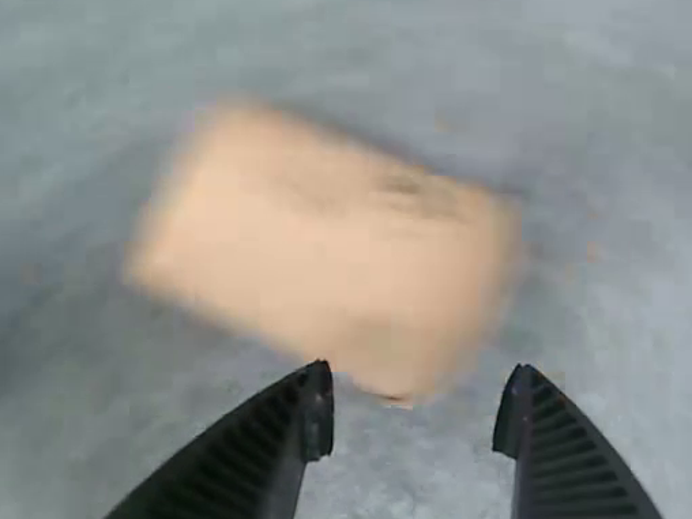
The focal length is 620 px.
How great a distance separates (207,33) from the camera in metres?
0.20

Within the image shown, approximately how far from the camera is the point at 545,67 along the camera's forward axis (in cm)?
24.0

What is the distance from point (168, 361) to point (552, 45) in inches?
7.34

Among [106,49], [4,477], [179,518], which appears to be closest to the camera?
[179,518]

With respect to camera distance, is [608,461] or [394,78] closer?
[608,461]

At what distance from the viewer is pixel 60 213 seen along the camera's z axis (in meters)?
0.20

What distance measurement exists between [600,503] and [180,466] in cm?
6.4

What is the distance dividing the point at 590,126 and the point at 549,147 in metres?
0.02

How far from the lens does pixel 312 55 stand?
0.21m

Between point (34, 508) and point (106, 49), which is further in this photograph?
point (34, 508)

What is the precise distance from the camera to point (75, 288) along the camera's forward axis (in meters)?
0.20

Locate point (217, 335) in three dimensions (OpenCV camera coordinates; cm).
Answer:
(-4.7, 2.8, 22.9)

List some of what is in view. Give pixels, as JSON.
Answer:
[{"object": "fallen paper cup", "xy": [330, 264]}]

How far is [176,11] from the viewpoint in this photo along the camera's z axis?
0.19 m

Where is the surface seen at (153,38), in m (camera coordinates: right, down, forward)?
(-0.058, -0.066, 0.190)

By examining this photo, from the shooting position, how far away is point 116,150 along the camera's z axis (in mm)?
196

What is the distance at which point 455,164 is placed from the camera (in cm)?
24.0

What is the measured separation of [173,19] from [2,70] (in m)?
0.05
